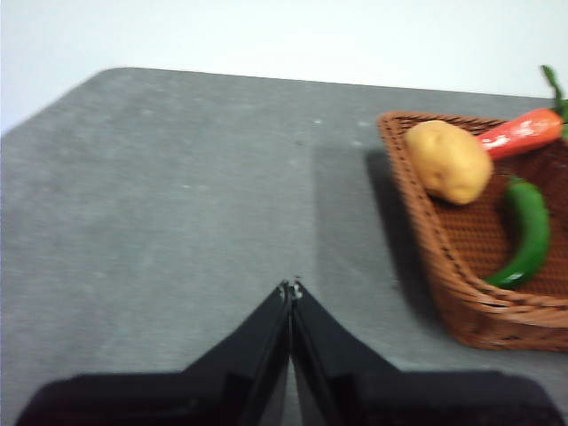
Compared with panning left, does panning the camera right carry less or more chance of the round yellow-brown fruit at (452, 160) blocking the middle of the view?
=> More
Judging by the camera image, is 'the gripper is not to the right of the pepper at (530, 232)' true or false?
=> True
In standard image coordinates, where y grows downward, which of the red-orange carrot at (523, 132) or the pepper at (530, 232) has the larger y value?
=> The pepper
